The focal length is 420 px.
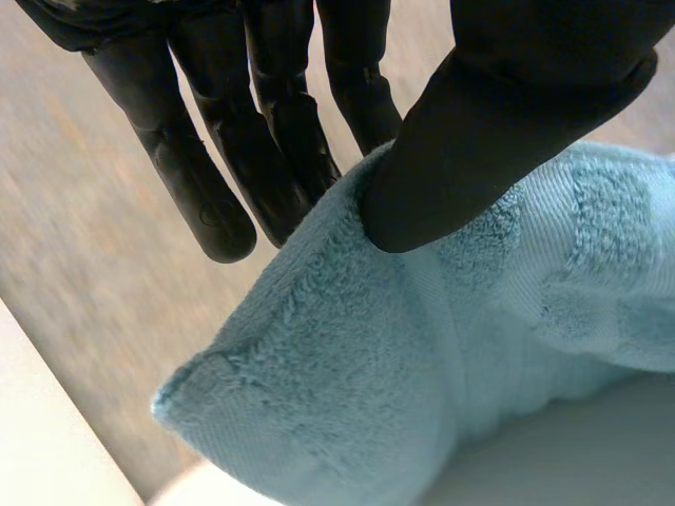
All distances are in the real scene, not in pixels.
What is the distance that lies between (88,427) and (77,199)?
14.49 inches

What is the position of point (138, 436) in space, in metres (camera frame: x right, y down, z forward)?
(-0.336, 0.304, 0.691)

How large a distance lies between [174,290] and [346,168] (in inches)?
14.61

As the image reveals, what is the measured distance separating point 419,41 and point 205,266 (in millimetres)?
577

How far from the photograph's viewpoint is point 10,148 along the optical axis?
65.0 cm

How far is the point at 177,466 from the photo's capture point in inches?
27.72

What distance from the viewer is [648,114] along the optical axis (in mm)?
892

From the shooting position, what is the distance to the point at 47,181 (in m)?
0.661

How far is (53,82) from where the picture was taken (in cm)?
66.0

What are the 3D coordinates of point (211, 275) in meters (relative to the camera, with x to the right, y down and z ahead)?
(-0.218, 0.033, 0.712)

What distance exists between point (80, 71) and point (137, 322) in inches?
16.57

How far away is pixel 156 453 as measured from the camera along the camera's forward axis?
2.288ft

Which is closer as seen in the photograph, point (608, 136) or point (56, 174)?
point (56, 174)

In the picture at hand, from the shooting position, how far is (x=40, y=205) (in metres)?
0.659

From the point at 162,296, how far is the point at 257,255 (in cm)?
17.2

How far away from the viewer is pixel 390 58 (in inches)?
30.43

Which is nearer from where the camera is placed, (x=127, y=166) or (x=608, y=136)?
(x=127, y=166)

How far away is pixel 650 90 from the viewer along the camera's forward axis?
891mm

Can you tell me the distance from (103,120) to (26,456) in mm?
502

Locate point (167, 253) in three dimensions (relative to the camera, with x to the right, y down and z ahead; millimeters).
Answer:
(-289, -5, 697)

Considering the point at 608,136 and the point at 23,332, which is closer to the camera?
the point at 23,332
